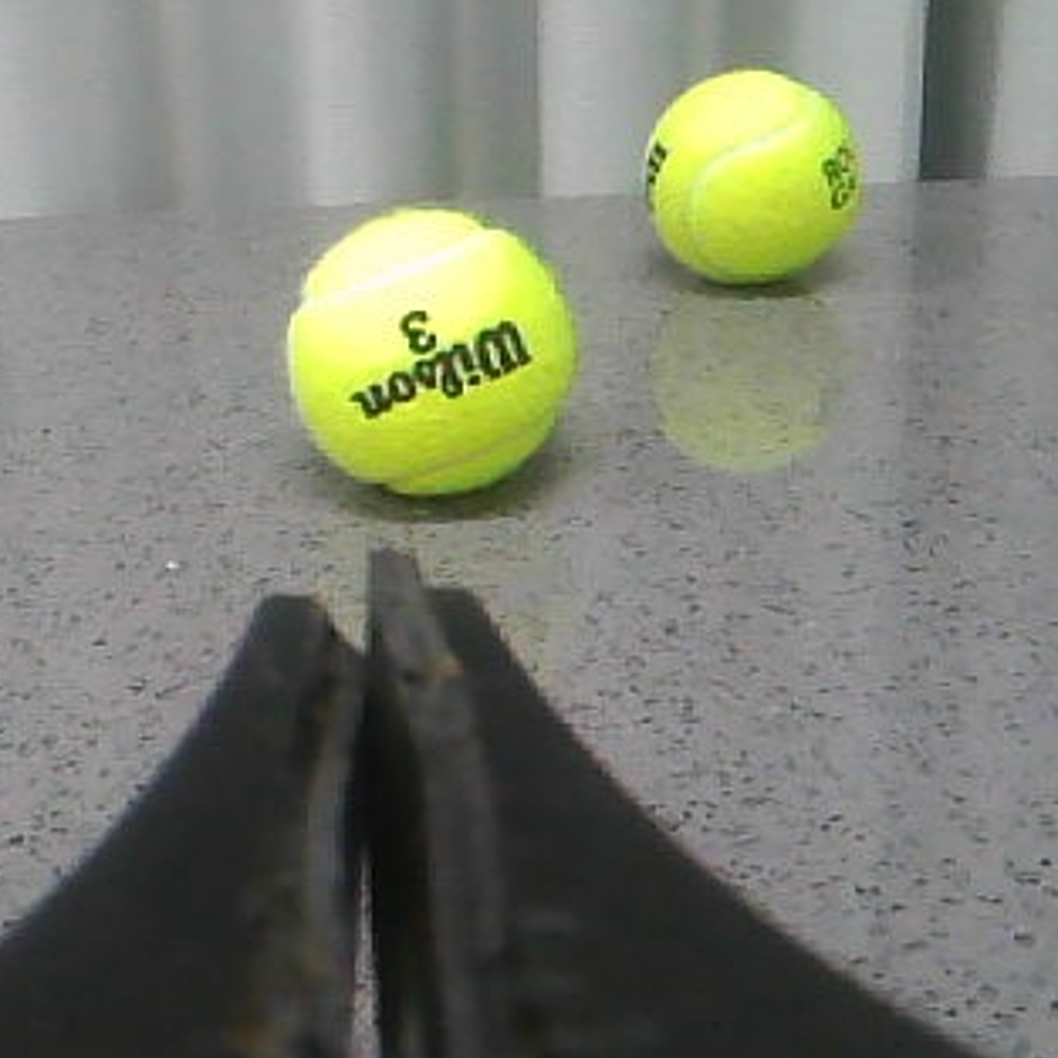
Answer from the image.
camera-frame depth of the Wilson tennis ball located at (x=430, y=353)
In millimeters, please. 365
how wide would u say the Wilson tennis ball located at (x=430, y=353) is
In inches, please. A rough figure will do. 3
